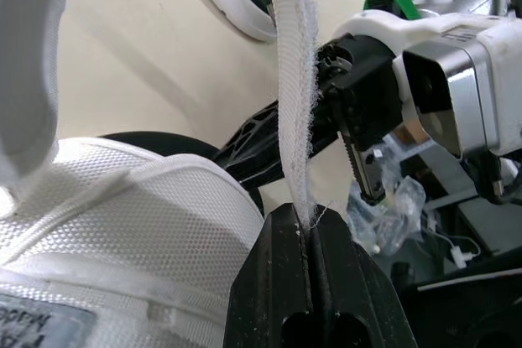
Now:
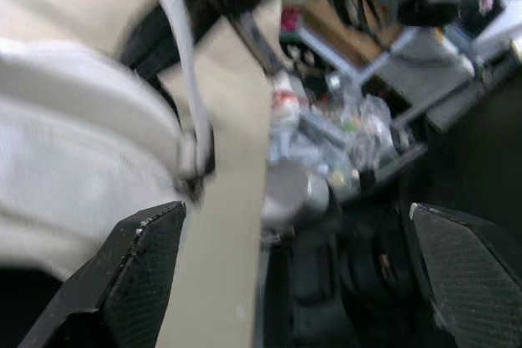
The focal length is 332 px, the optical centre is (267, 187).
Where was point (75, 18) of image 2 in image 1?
[188, 86]
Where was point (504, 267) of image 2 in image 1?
on the gripper
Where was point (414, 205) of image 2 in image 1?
on the gripper
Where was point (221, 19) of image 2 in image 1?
[342, 136]
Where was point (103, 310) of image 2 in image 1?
on the gripper
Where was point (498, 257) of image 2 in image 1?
on the gripper
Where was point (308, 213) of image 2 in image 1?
hidden
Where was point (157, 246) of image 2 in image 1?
on the gripper
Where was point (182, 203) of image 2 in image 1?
on the gripper
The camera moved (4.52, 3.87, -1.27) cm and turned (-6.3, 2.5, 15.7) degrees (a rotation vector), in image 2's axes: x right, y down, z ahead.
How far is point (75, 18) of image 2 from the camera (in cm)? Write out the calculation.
Match in image 1: (188, 86)
Lens distortion: small
With the camera's turn undone = (188, 86) rotated by (6.3, -2.5, -15.7) degrees = (139, 72)
Disparity in x = 139 - 75 = 64 px
Pixels from centre = 139 - 267 = -128 px
Depth = (focal length * move right - pixels from centre * move ahead) / disparity = (332 * 4.52 - (-128) * (-1.27)) / 64 = (1500.64 - 162.56) / 64 = 1338.08 / 64 = 20.9 cm
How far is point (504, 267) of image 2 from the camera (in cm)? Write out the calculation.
Match in image 1: it moves with the camera, so can't triangulate
Estimated depth ~ 6.4 cm
